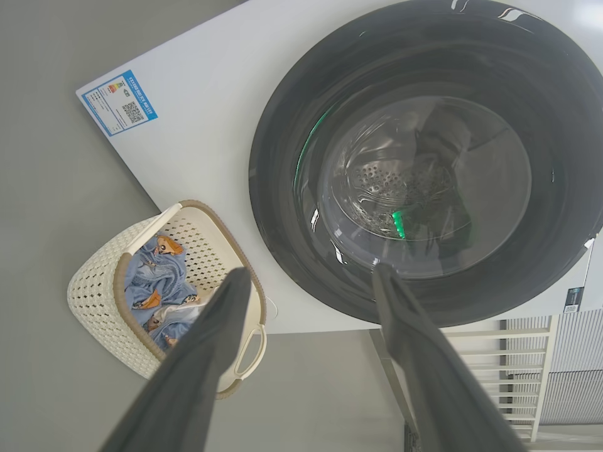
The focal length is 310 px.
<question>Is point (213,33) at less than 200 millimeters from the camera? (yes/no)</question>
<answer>no</answer>
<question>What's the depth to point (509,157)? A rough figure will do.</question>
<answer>approx. 391 millimeters</answer>
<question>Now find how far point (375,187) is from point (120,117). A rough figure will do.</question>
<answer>approx. 395 millimeters</answer>
